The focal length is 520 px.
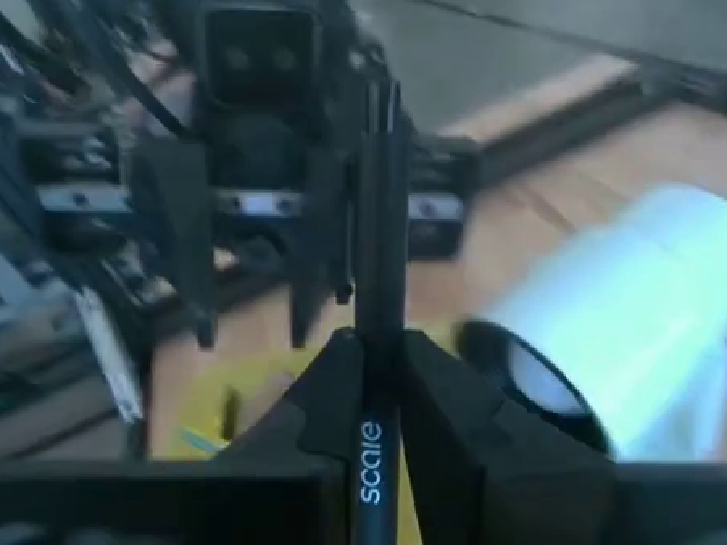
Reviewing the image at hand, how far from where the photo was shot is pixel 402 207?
0.311ft

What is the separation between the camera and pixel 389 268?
0.313 feet

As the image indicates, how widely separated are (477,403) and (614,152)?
629 millimetres

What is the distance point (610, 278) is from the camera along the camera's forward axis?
0.26m

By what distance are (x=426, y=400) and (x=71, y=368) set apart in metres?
0.67

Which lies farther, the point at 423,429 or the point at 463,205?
the point at 463,205

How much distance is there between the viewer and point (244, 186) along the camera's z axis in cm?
20.9

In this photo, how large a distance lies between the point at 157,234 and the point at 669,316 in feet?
0.79

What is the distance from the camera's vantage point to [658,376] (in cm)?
25.4

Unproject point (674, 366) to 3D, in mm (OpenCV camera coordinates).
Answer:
(149, 45, 258)

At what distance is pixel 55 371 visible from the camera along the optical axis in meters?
0.63

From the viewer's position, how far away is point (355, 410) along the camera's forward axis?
0.241 ft

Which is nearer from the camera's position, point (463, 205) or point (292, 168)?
point (292, 168)

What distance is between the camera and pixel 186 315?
62.7cm

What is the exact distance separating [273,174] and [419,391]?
5.72 inches

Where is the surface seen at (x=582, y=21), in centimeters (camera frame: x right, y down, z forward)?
(121.5, -139.4, 295.4)

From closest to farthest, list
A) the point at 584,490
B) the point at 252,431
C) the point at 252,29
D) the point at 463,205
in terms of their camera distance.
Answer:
the point at 584,490 < the point at 252,431 < the point at 252,29 < the point at 463,205

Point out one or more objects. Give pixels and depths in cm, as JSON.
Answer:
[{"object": "black pen", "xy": [376, 213], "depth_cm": 9.4}]
